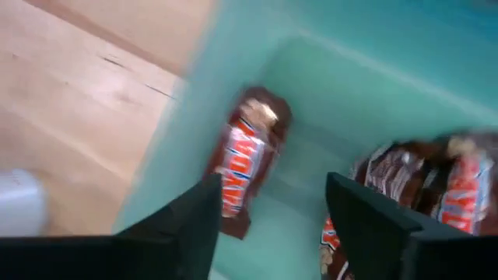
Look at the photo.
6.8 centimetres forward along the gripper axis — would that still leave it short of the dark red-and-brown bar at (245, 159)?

No

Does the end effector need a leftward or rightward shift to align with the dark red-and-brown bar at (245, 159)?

Left

